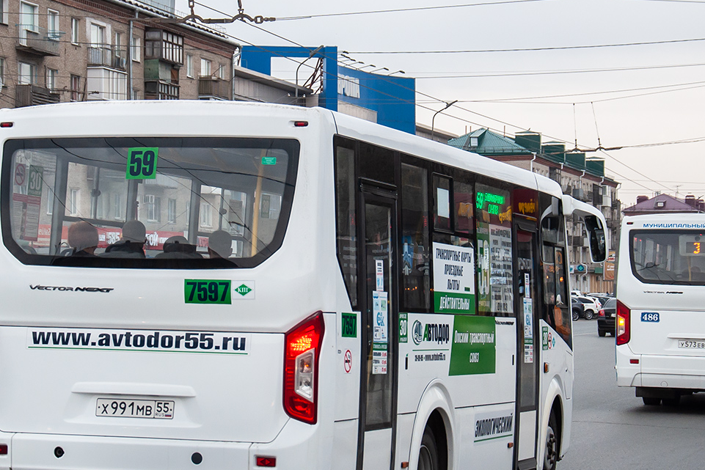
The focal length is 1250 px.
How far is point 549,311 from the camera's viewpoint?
10904 millimetres

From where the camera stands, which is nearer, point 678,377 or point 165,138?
point 165,138

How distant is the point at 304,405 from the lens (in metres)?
6.63

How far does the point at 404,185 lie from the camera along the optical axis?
8.03 metres

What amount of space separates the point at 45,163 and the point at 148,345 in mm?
1283

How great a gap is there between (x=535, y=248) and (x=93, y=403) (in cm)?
491

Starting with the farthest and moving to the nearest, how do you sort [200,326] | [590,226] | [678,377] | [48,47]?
[48,47], [678,377], [590,226], [200,326]

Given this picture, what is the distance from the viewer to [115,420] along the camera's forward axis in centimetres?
679

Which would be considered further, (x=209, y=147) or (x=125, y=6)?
(x=125, y=6)

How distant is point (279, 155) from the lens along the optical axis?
6.93m

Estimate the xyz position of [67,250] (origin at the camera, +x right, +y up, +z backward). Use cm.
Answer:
(-160, -9, -699)

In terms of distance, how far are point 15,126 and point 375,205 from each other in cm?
219

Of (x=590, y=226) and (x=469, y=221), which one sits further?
(x=590, y=226)

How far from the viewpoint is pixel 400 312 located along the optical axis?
7.79 meters

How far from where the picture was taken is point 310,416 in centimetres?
664

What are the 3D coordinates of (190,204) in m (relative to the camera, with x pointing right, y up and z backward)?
(-0.90, 0.17, -6.91)

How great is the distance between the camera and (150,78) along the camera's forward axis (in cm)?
5875

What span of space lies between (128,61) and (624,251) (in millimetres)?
41146

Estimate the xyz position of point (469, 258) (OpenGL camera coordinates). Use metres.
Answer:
(0.84, -0.17, -9.06)

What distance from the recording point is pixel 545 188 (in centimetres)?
1116

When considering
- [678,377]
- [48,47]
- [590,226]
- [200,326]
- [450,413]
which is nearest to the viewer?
[200,326]

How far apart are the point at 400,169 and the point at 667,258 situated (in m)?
12.2

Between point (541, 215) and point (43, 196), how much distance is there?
509cm
